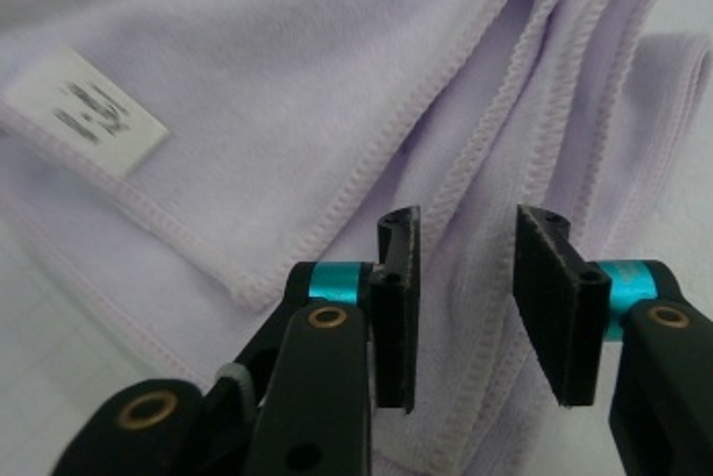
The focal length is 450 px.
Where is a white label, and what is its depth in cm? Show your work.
Pixel: (128, 132)
Edge pixels: (62, 140), (111, 81)
Size in pixels = √((111 - 62)² + (140 - 81)²) = 77 px
True size ≈ 2.9 cm
Distance = focal length · true size / size in pixels = 450 · 2.9 / 77 = 16.9 cm
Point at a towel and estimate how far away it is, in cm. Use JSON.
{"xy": [363, 99], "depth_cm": 17.2}
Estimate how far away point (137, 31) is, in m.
0.178
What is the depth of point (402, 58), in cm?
17.2
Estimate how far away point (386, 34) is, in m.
0.174
